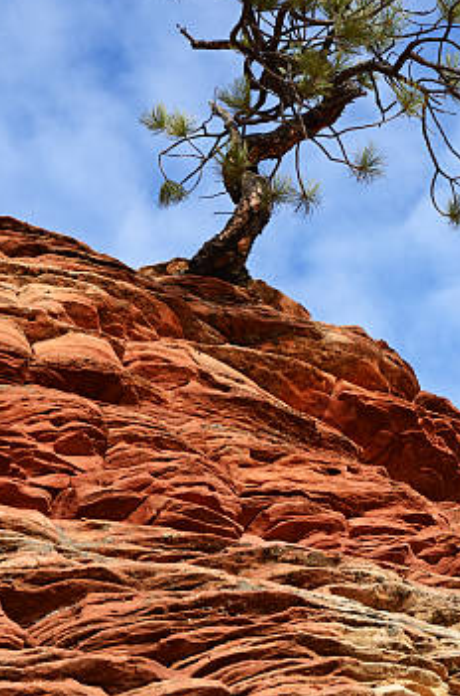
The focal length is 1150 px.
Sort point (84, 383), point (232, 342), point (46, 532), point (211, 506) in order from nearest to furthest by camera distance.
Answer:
point (46, 532) < point (211, 506) < point (84, 383) < point (232, 342)

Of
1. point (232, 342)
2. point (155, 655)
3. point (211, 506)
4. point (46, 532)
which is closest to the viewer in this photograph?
point (155, 655)

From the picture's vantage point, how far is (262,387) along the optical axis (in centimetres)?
1428

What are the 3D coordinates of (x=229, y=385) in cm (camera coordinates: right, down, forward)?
(-1, 41, 1258)

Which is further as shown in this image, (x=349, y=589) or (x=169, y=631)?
(x=349, y=589)

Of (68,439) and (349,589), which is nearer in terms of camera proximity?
(349,589)

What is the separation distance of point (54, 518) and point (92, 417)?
5.57ft

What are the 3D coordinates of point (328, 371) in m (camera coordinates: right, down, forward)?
(1.30, 0.31, 15.18)

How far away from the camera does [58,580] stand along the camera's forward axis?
23.1 feet

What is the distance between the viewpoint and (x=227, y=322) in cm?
1531

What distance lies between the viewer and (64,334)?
12.2m

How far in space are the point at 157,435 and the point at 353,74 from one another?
32.4 feet

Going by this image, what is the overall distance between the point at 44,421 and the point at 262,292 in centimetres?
790

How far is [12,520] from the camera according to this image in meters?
7.88

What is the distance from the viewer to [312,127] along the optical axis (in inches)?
738

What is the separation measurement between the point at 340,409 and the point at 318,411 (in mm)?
279

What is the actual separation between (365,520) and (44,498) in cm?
315

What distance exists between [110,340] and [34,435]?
121 inches

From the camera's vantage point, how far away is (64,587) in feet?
22.8

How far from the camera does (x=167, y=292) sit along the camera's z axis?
15216mm

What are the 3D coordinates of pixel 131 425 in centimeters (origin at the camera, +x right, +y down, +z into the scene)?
(-89, 70, 1054)

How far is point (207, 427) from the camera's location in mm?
11253

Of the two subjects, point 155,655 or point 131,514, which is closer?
point 155,655
